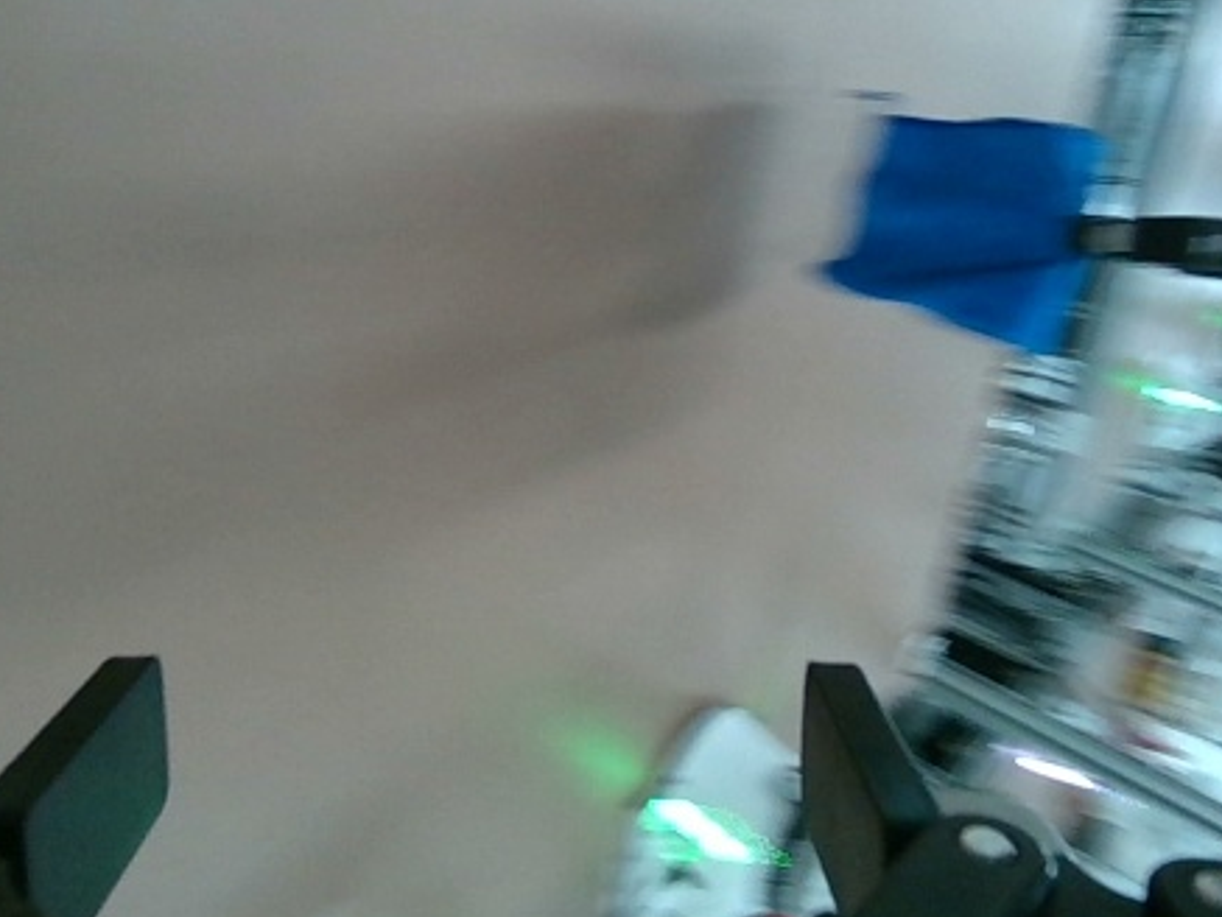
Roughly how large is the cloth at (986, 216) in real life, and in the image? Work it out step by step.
Actual size ~ 11.8 cm
Edges: (871, 177), (1072, 245)
Apparent size = sqrt((1072 - 871)**2 + (245 - 177)**2) = 212 px
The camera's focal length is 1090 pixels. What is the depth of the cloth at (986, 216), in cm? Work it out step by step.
Distance from the camera = focal length * actual size / apparent size = 1090 * 11.8 / 212 = 60.7 cm
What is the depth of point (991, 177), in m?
0.609
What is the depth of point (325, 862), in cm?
62.3
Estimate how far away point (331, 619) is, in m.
0.571
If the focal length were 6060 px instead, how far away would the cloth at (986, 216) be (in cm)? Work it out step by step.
Distance from the camera = focal length * actual size / apparent size = 6060 * 11.8 / 212 = 337.3 cm
